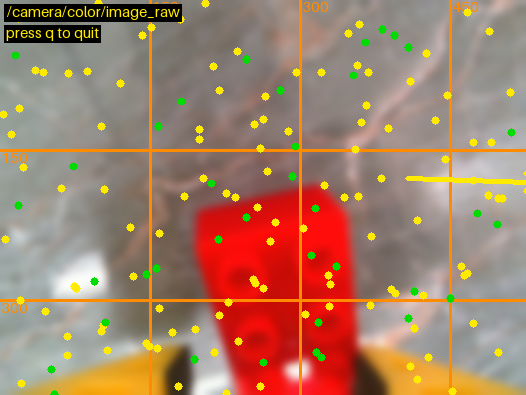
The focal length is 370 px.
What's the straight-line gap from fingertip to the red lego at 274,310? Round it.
2 cm

